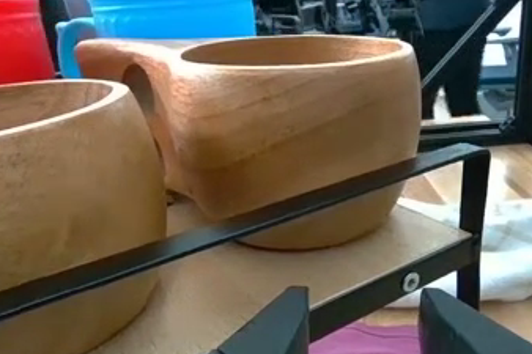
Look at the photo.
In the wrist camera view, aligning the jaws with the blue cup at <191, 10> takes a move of nine centimetres left and seven centimetres up.
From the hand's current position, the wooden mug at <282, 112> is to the left.
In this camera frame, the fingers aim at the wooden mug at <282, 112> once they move up.
